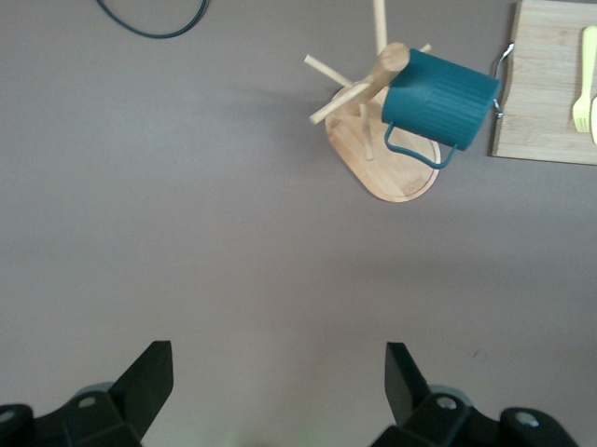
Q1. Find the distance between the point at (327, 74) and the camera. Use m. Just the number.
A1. 0.410

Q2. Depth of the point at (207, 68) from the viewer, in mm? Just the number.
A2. 588

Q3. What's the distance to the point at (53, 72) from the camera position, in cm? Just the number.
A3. 59.1

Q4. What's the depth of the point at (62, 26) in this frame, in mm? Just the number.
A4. 579

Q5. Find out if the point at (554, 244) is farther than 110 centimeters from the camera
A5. no

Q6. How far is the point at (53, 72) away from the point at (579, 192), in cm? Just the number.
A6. 90.9

